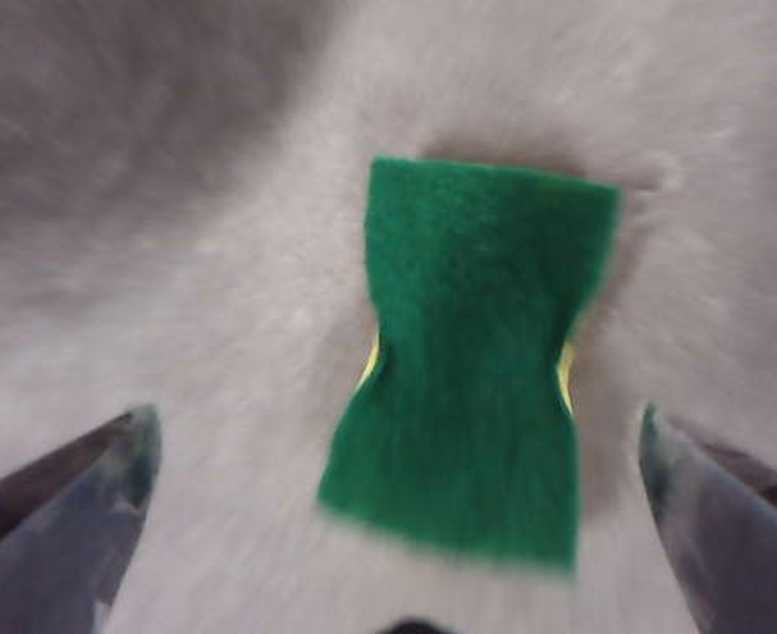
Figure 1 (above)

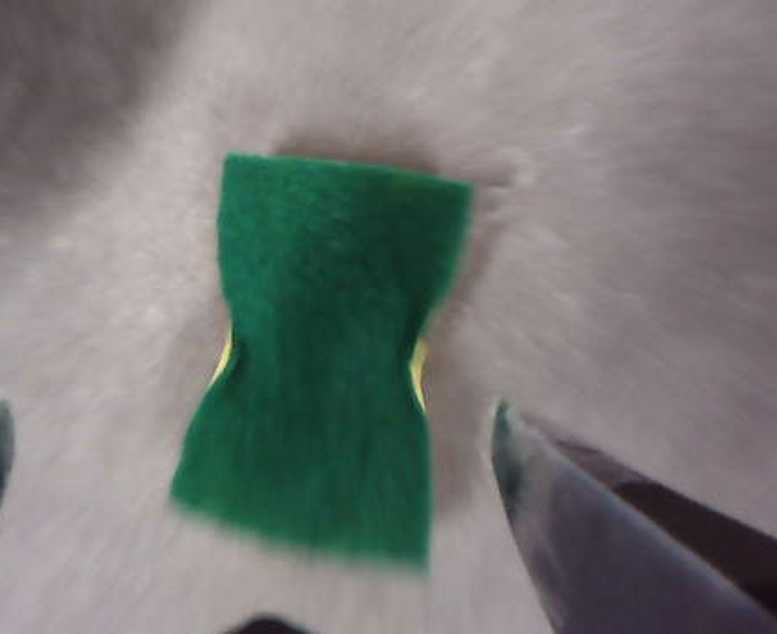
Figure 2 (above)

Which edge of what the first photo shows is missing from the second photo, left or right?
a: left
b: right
a
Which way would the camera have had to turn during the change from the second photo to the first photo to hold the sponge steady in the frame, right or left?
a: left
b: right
b
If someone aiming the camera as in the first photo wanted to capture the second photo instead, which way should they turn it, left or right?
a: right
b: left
a
